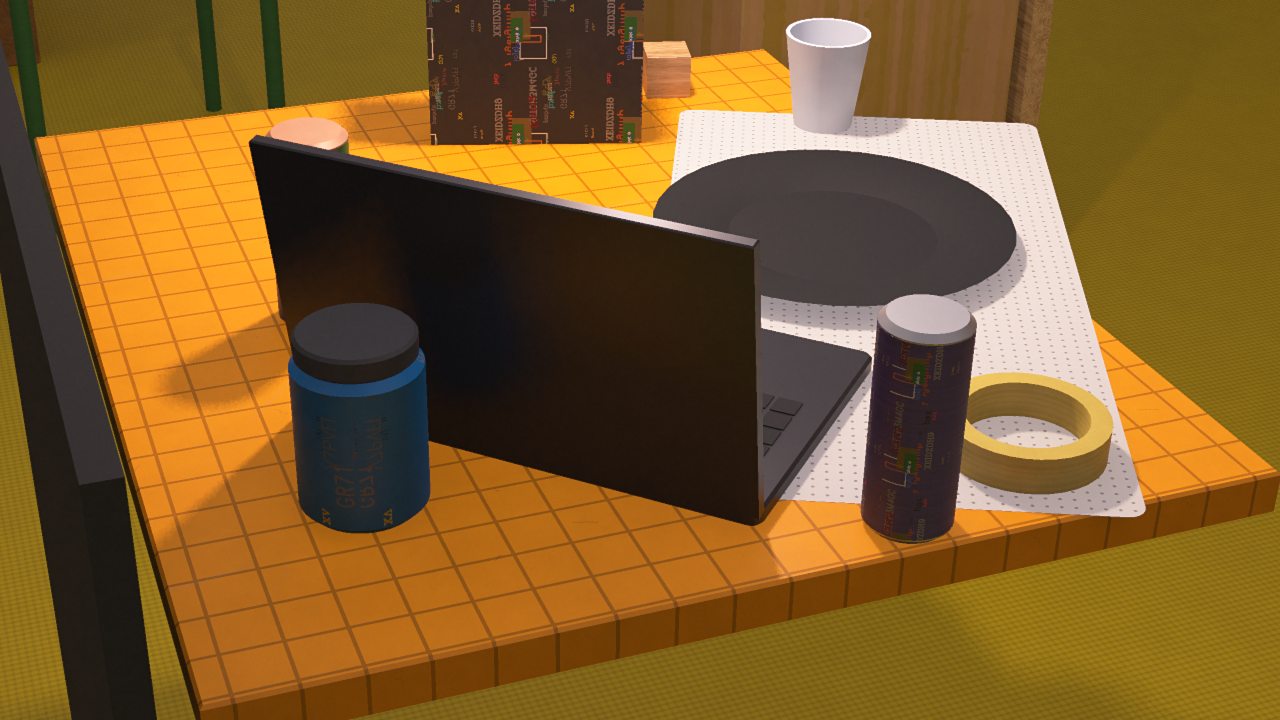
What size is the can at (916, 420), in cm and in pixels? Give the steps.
Actual size ~ 14.0 cm
Opposite edges: (905, 543), (929, 295)
Apparent size = sqrt((929 - 905)**2 + (543 - 295)**2) = 249 px
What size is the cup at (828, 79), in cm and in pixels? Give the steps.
Actual size ~ 9.8 cm
Opposite edges: (828, 18), (828, 133)
Apparent size = 133 - 18 = 115 px
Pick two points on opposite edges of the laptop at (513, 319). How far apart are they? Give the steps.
Actual size ~ 35.7 cm
Opposite edges: (272, 255), (844, 407)
Apparent size = sqrt((844 - 272)**2 + (407 - 255)**2) = 592 px
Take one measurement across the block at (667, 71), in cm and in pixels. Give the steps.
Actual size ~ 4.7 cm
Opposite edges: (667, 42), (667, 97)
Apparent size = 97 - 42 = 55 px
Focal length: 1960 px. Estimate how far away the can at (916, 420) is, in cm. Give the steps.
Depth = focal length * actual size / apparent size = 1960 * 14.0 / 249 = 110.2 cm
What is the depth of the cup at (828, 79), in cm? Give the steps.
Depth = focal length * actual size / apparent size = 1960 * 9.8 / 115 = 167.0 cm
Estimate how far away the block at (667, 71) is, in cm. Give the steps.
Depth = focal length * actual size / apparent size = 1960 * 4.7 / 55 = 167.5 cm
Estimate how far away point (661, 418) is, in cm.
108.3
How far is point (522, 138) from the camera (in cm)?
157.1
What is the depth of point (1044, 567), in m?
2.333
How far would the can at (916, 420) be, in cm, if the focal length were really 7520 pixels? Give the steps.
Depth = focal length * actual size / apparent size = 7520 * 14.0 / 249 = 422.8 cm
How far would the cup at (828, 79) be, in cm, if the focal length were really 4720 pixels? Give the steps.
Depth = focal length * actual size / apparent size = 4720 * 9.8 / 115 = 402.2 cm
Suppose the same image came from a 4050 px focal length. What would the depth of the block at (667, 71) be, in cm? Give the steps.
Depth = focal length * actual size / apparent size = 4050 * 4.7 / 55 = 346.1 cm
